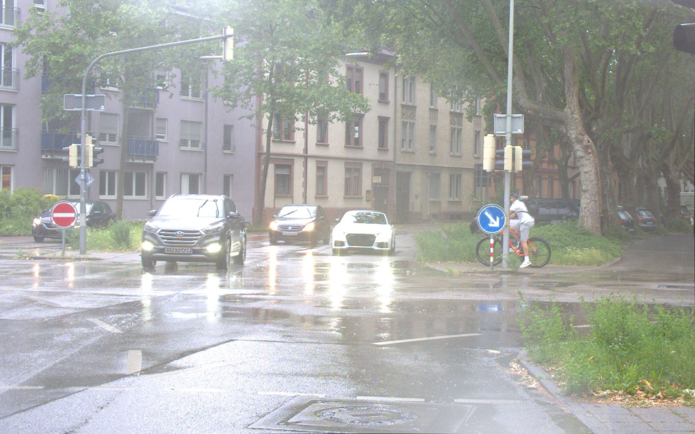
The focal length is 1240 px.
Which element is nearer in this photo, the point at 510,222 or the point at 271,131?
the point at 510,222

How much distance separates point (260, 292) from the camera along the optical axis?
62.7 ft

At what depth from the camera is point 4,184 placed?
56021mm

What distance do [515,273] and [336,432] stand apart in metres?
20.1

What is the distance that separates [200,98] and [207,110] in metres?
0.88

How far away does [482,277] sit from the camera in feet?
90.4

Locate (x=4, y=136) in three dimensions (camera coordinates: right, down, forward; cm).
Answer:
(-1537, -339, 5595)

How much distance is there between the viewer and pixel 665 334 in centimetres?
1170

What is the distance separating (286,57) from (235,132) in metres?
6.38

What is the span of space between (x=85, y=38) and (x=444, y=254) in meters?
25.6

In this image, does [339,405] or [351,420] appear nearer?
[351,420]

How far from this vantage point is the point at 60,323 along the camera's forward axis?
2977 cm

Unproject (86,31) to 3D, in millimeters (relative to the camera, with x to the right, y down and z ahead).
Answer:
(-11160, -7748, 53451)

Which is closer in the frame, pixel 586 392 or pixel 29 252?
pixel 586 392

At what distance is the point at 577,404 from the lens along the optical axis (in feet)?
30.3

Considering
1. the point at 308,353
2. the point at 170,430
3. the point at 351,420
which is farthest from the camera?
the point at 308,353

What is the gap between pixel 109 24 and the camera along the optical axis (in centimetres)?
5310

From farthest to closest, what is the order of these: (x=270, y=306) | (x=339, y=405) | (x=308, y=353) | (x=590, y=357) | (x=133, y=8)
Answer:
(x=133, y=8)
(x=270, y=306)
(x=308, y=353)
(x=590, y=357)
(x=339, y=405)

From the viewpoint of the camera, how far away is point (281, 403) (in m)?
8.90

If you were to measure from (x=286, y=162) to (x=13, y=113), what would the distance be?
21550 mm

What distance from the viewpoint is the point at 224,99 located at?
228ft

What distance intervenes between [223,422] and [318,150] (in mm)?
69542

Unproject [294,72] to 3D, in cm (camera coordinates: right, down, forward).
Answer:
(-278, -760, 6785)
